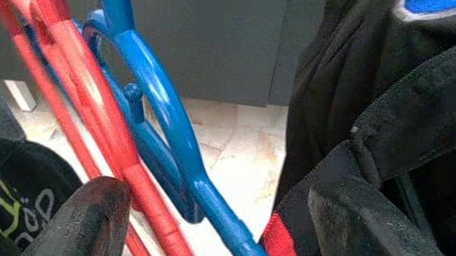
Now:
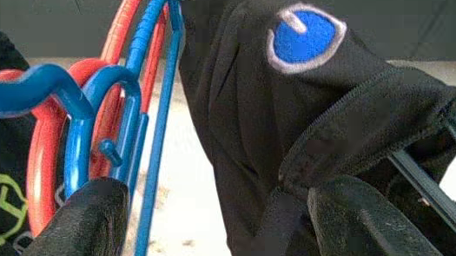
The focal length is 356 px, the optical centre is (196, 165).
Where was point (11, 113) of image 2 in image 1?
moved
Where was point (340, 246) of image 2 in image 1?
on the gripper
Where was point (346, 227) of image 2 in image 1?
on the gripper
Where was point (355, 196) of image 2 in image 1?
on the gripper
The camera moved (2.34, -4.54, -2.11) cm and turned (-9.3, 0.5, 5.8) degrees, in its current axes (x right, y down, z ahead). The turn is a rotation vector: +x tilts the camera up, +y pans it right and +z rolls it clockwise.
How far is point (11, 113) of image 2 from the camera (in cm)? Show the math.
Same point in image 1: it moved, so can't triangulate
Depth by eye ≈ 8.2 cm
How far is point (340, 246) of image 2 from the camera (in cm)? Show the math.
Same point in image 1: it moves with the camera, so can't triangulate
Depth by eye ≈ 8.2 cm
